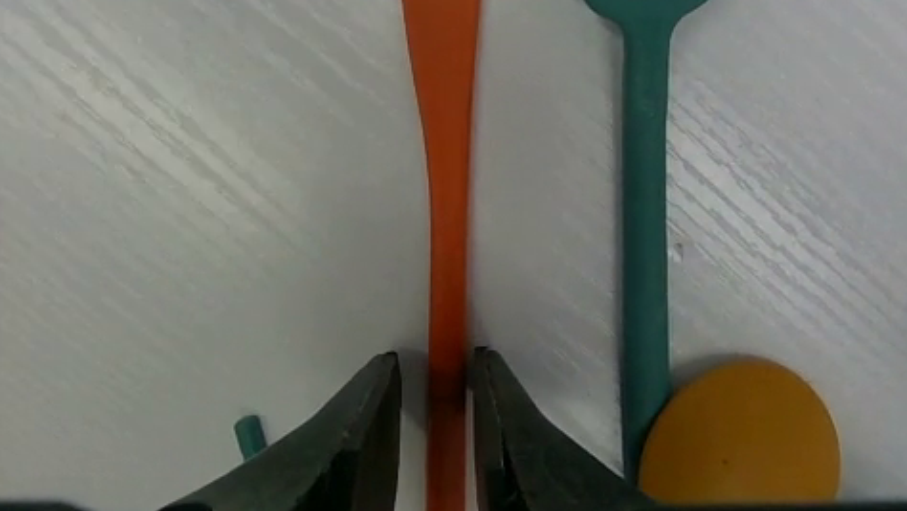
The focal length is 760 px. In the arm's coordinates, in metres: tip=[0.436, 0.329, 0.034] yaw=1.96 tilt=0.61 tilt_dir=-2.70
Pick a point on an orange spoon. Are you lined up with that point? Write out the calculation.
Orange spoon: at (741, 433)
Spot straight below the gripper: (436, 365)
Gap right in the picture ≈ 0.058 m
Gap up in the picture ≈ -0.011 m
Picture right, in the arm's axes = (cos(yaw), sin(yaw)) = (cos(1.96), sin(1.96)) = (-0.379, 0.925)
Picture up, in the arm's axes = (-sin(yaw), cos(yaw)) = (-0.925, -0.379)
Move = gap right × picture right + gap up × picture up = 0.058 × (-0.379, 0.925) + (-0.011) × (-0.925, -0.379) = (-0.012, 0.058) m
New position = tip + move = (0.436, 0.329) + (-0.012, 0.058) = (0.424, 0.387) m
Distance to move = √((-0.012)² + 0.058²) = 0.059 m
Lined up (within 0.02 m)? 0.059 ≥ 0.02, so no
